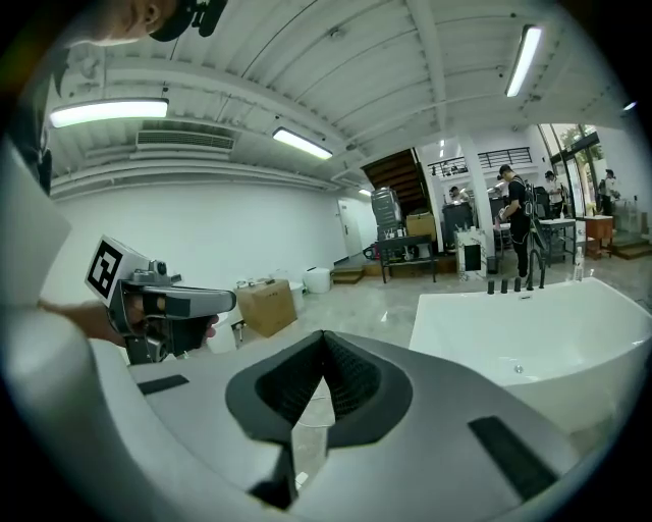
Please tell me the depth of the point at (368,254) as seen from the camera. approximately 175.3 inches
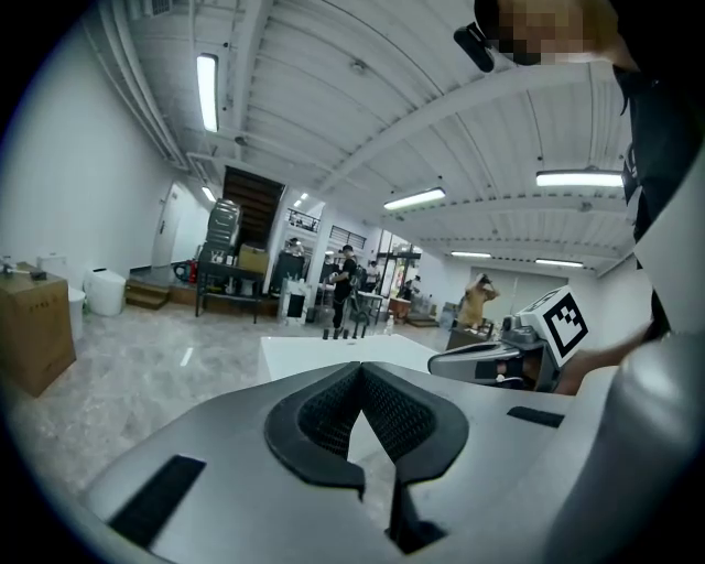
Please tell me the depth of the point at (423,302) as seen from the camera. approximately 213.4 inches
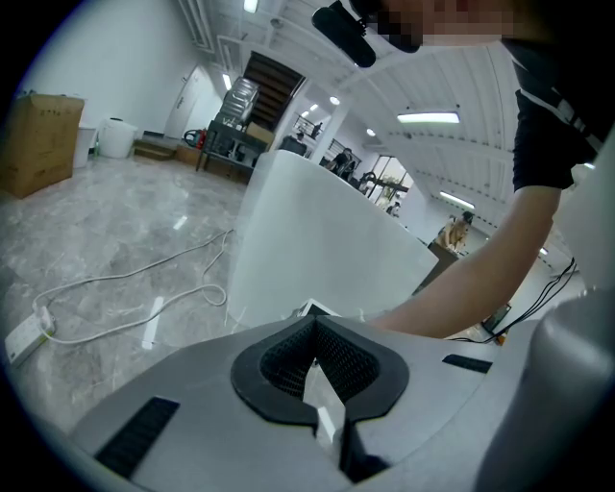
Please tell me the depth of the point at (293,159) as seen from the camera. approximately 10.8 inches
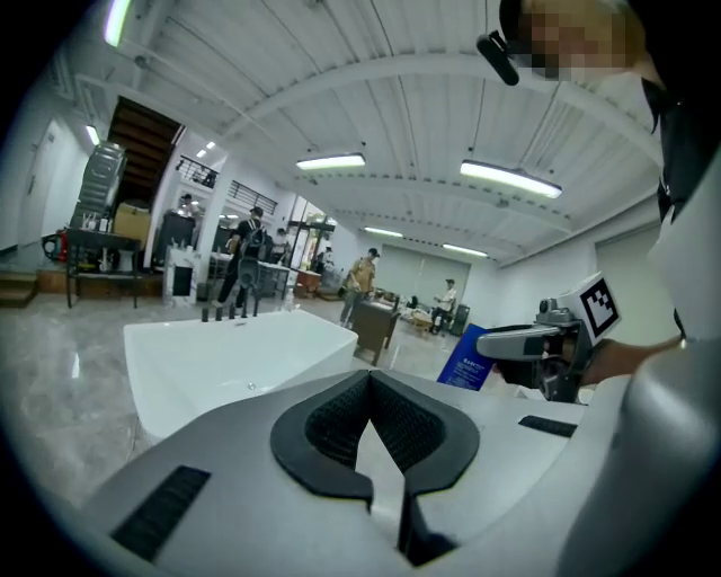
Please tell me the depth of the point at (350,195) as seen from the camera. approximately 154.7 inches
